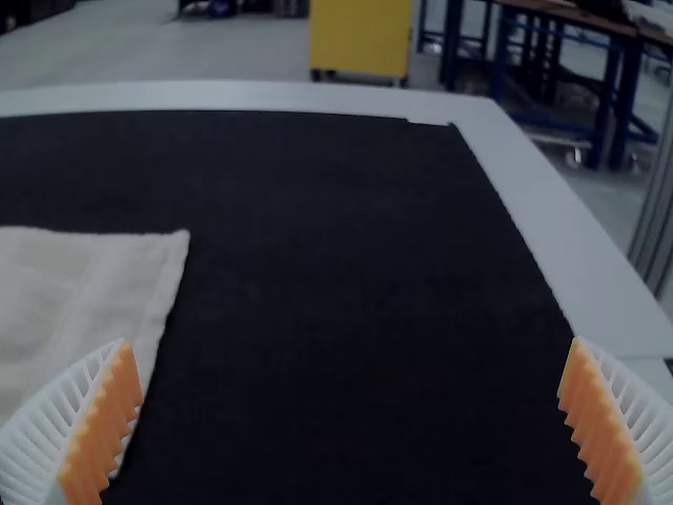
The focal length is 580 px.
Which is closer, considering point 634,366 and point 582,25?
point 634,366

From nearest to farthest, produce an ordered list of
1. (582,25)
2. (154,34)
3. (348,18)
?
(582,25)
(348,18)
(154,34)

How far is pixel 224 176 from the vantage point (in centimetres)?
64.3

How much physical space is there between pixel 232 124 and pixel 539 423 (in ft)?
2.023

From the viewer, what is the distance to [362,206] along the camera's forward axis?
0.600m

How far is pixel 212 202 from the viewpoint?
585mm

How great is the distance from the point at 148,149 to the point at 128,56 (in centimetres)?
435.5

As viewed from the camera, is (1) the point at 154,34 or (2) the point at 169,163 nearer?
(2) the point at 169,163

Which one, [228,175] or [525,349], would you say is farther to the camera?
[228,175]

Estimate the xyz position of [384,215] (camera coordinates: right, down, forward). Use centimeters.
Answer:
(4.0, -5.1, 58.7)

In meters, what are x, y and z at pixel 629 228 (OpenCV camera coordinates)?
(1.350, -0.172, 2.439)

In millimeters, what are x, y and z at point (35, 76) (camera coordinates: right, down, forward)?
(-2612, -1597, 3967)

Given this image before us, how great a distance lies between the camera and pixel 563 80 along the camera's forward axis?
13.043 ft

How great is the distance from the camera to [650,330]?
0.452m

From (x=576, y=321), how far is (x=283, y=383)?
0.843 ft

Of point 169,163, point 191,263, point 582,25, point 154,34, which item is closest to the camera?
point 191,263

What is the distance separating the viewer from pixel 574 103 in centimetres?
392.5

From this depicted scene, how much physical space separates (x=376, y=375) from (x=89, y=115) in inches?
27.85

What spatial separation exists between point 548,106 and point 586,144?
788 mm

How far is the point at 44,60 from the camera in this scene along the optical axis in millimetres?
4441

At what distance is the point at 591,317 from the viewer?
1.531 ft

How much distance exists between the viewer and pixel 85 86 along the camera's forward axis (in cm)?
102.1

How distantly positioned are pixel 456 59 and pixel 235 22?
2.886m
